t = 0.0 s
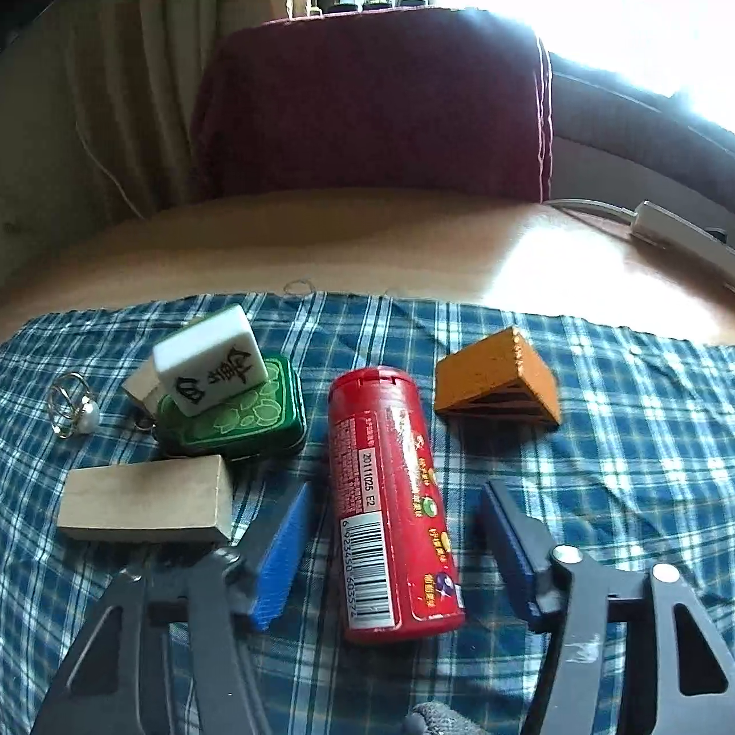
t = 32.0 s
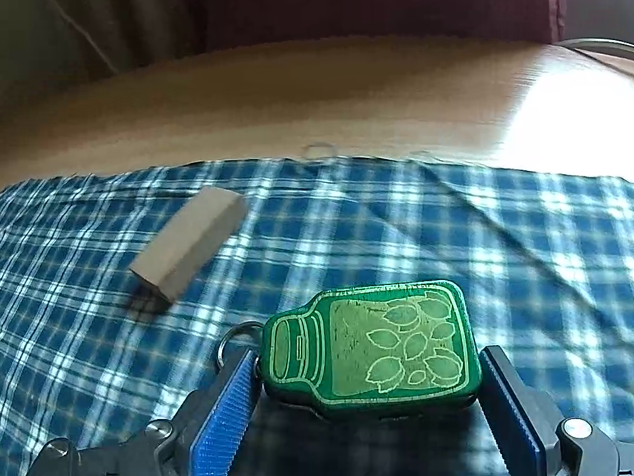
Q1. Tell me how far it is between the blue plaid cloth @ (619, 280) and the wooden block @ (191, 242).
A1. About 19.0 centimeters apart.

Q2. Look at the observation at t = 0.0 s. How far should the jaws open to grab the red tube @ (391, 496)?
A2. roughly 3.5 centimeters

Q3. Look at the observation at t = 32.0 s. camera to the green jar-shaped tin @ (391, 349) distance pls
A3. I'd estimate 10.5 centimeters.

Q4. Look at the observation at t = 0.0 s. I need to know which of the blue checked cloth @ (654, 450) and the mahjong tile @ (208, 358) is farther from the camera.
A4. The farther one is the blue checked cloth.

